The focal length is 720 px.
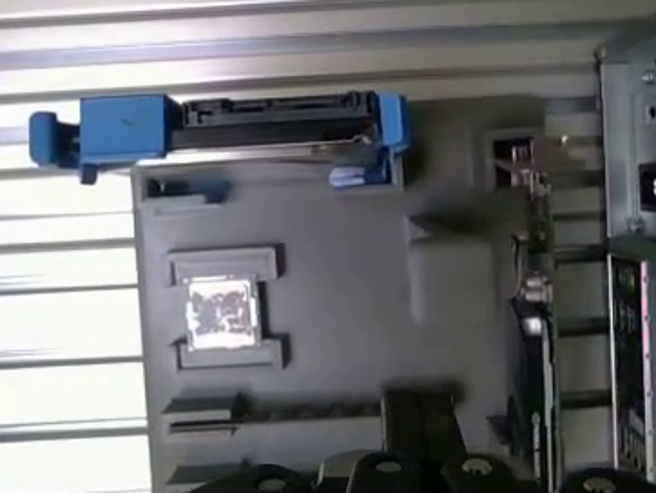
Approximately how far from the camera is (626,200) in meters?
0.359

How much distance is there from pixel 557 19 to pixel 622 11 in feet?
0.115

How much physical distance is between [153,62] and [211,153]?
0.174m

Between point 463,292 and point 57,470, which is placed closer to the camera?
point 463,292

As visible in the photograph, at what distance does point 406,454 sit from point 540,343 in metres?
0.195

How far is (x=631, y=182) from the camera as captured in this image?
1.166 feet

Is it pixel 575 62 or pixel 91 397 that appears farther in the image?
pixel 91 397

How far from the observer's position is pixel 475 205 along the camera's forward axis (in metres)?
0.367

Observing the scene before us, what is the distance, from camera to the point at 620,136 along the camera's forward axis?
1.172ft

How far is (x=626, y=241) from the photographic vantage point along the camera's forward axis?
34.6 cm

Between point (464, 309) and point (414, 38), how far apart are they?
182 millimetres

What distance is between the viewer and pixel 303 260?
14.64 inches

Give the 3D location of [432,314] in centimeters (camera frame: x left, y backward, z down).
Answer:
(-3.5, -24.2, 2.3)

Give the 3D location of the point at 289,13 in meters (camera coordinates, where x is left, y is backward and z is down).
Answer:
(0.020, -0.370, -0.122)

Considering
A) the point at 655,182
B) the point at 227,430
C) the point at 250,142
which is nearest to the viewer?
the point at 250,142

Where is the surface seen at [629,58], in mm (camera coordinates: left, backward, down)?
(-147, -335, -91)

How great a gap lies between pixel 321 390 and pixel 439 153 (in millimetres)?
137

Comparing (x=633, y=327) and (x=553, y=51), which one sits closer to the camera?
(x=633, y=327)

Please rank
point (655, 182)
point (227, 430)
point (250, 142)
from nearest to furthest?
point (250, 142), point (655, 182), point (227, 430)

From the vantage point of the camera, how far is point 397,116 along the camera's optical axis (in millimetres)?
210

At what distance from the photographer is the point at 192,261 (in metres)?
0.366

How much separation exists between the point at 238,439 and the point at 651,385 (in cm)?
20.4

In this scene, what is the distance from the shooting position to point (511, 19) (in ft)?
1.197
